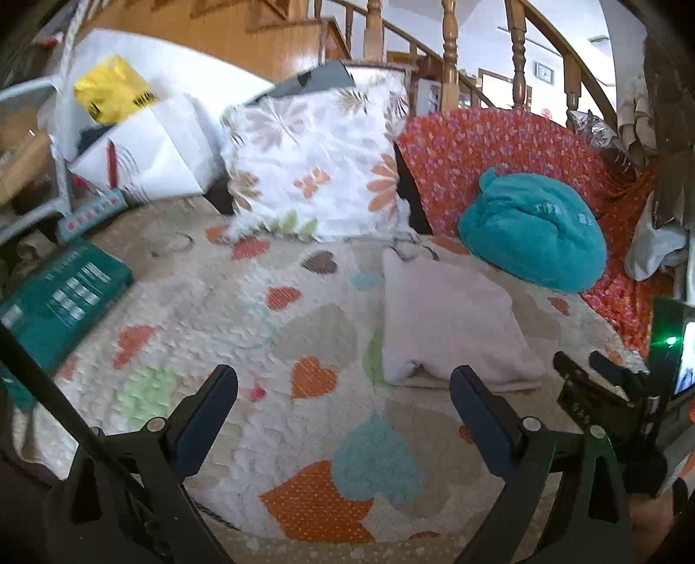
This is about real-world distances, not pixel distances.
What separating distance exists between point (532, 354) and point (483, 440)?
0.28m

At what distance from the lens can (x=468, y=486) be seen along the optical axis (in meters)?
0.18

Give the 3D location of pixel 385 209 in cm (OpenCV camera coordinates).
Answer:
(9.2, -17.8, 56.6)

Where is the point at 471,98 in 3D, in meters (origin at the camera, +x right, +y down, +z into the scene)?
(1.113, -1.680, 1.681)

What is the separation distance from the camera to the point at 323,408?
256 millimetres

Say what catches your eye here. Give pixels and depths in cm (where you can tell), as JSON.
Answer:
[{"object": "floral pillow", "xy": [317, 165], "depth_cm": 53.5}, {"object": "teal box", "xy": [61, 300]}, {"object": "heart-patterned quilt", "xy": [269, 330], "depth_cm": 35.5}, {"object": "pale pink garment", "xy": [452, 321], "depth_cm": 30.5}]

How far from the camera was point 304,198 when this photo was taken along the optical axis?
1.787ft

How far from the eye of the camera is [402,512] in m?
0.17

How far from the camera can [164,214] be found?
0.61m

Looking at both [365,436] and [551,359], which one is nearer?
[365,436]

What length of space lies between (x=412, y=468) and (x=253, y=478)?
0.14 meters

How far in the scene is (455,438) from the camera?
0.732ft

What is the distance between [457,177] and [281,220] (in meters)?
0.44

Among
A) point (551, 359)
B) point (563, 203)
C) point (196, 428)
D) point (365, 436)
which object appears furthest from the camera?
point (563, 203)

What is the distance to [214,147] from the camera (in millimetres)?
679

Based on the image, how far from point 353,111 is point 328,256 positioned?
338 millimetres

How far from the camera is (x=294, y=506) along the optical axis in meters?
0.17
